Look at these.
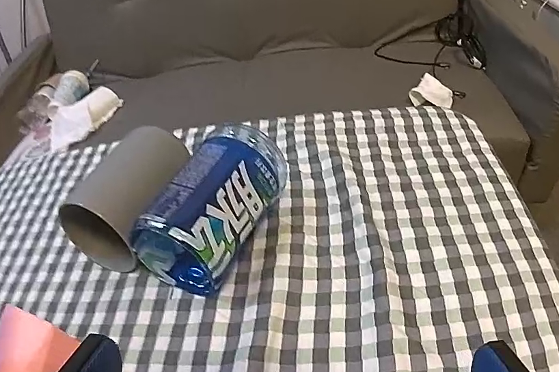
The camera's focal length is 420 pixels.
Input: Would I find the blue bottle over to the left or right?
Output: left
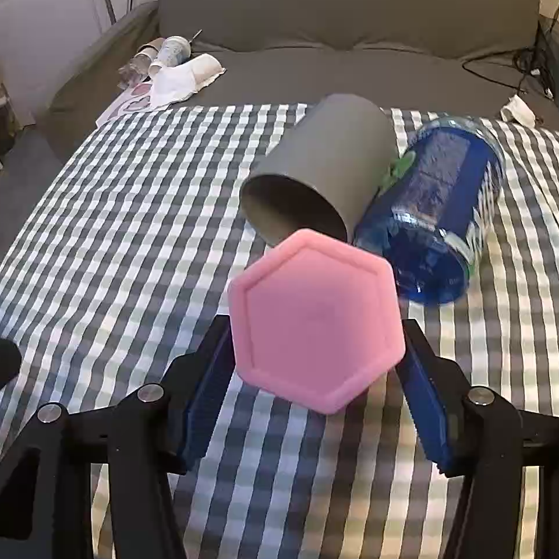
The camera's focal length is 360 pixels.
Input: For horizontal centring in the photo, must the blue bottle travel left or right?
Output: left
